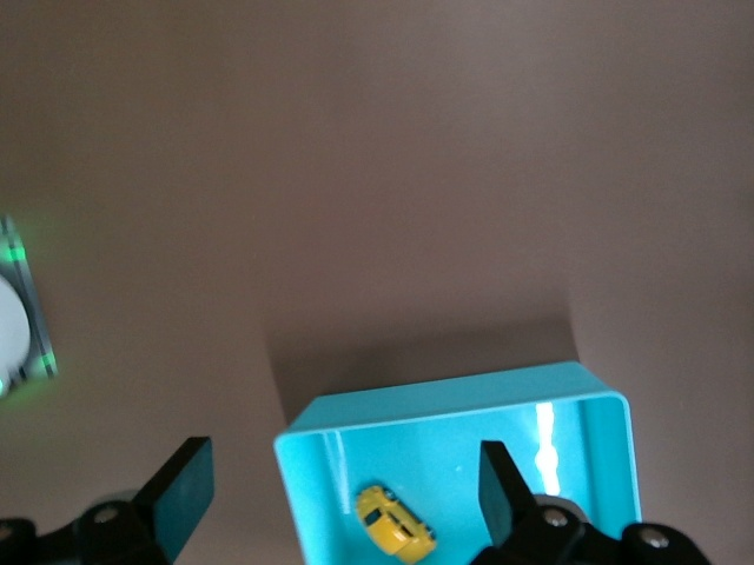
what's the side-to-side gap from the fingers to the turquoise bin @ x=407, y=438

Should be 0.045 m right.

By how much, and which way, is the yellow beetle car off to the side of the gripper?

I'd say 0.033 m right.

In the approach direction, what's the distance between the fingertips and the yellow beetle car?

Around 0.319 m forward.

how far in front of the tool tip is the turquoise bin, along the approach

About 0.342 m.

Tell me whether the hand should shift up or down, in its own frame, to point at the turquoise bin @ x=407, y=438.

You'd move down.

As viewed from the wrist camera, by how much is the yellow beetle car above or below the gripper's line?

Nudge it 0.256 m down.

